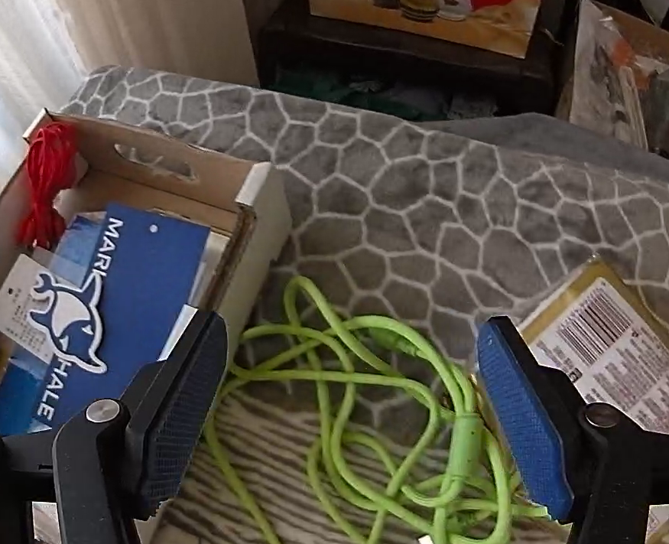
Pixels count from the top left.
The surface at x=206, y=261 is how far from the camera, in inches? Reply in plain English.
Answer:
The surface at x=206, y=261 is at a depth of 10.4 inches.
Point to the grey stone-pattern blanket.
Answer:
x=479, y=186
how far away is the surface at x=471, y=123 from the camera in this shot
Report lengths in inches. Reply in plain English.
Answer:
In camera coordinates, the surface at x=471, y=123 has a depth of 13.9 inches.
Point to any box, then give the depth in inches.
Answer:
x=264, y=215, 9.0 inches
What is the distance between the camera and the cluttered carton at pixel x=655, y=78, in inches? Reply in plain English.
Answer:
In camera coordinates, the cluttered carton at pixel x=655, y=78 has a depth of 19.5 inches.
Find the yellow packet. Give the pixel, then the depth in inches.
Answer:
x=616, y=339, 7.6 inches
